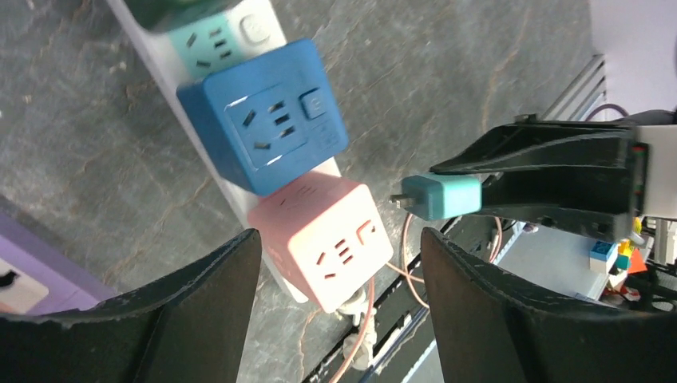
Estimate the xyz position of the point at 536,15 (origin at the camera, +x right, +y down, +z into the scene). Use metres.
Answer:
(0.258, -0.237, 0.457)

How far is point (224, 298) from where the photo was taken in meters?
0.102

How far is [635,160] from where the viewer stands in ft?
0.698

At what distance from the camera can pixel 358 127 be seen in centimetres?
30.5

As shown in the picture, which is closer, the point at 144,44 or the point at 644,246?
the point at 144,44

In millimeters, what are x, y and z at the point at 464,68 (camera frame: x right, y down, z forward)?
(133, -138, 381)

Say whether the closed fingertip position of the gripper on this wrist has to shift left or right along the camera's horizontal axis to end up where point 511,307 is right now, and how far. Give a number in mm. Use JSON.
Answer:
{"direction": "right", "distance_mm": 36}

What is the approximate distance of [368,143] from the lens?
315 millimetres

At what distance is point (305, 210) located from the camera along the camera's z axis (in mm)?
196

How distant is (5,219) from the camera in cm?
17.0

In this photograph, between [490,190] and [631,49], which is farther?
[631,49]

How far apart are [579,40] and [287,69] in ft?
1.936

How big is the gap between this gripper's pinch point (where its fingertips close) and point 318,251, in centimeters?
4.4

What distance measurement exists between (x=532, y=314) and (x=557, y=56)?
580mm

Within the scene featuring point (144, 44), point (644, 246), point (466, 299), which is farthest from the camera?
point (644, 246)

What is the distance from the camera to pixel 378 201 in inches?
13.21

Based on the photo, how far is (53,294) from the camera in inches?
6.60

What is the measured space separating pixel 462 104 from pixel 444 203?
0.659 ft

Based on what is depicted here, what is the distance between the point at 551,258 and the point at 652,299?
3.585 m

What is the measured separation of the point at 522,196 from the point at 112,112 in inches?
11.07

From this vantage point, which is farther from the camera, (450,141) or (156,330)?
(450,141)

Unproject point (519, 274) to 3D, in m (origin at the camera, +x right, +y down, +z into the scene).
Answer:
(0.283, 0.132, 0.554)

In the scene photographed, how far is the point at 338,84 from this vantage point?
0.933 ft

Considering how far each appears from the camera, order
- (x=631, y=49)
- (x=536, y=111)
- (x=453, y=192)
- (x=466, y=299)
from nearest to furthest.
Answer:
1. (x=466, y=299)
2. (x=453, y=192)
3. (x=536, y=111)
4. (x=631, y=49)

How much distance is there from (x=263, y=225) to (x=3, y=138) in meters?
0.134

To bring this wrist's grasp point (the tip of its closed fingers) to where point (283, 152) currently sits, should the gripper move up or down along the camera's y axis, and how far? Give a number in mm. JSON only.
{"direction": "up", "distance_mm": 38}

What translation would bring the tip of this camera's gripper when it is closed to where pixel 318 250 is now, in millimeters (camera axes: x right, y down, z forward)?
(-12, 13, 40)
